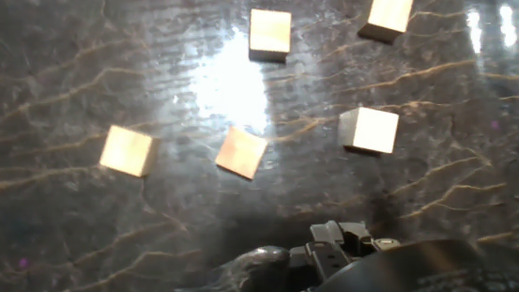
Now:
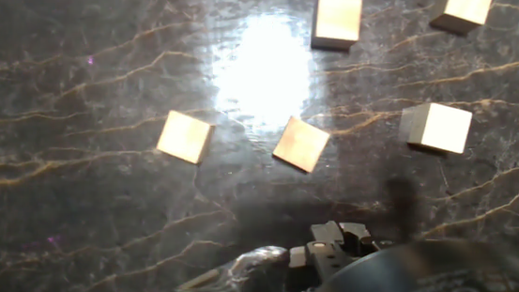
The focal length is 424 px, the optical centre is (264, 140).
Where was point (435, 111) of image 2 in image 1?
[363, 115]
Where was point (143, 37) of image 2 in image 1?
[84, 55]
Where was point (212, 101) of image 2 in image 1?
[156, 115]
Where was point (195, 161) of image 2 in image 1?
[139, 174]
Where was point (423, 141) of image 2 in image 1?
[355, 143]
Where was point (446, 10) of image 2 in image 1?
[369, 20]
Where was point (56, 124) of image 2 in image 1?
[1, 145]
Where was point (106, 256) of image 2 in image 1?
[59, 273]
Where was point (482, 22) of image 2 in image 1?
[404, 30]
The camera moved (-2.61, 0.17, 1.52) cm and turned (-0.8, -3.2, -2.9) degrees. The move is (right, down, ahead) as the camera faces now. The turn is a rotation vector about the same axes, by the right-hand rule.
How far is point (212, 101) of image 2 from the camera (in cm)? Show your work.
Match in image 1: (156, 115)
Lens distortion: small
Corrected for the turn = (156, 115) rotated by (0.8, 3.2, 2.9) degrees = (182, 105)
Disparity in x = 182 - 212 = -30 px
Pixels from centre = 182 - 264 = -82 px
Depth = (focal length · move right - pixels from centre · move ahead) / disparity = (424 · (-2.61) - (-82) · 1.52) / (-30) = (-1106.64 - (-124.64)) / (-30) = -982 / (-30) = 32.7 cm
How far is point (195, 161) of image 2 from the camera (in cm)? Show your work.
Match in image 1: (139, 174)
Lens distortion: small
Corrected for the turn = (139, 174) rotated by (0.8, 3.2, 2.9) degrees = (163, 162)
Disparity in x = 163 - 195 = -32 px
Pixels from centre = 163 - 264 = -101 px
Depth = (focal length · move right - pixels from centre · move ahead) / disparity = (424 · (-2.61) - (-101) · 1.52) / (-32) = (-1106.64 - (-153.52)) / (-32) = -953.12 / (-32) = 29.8 cm
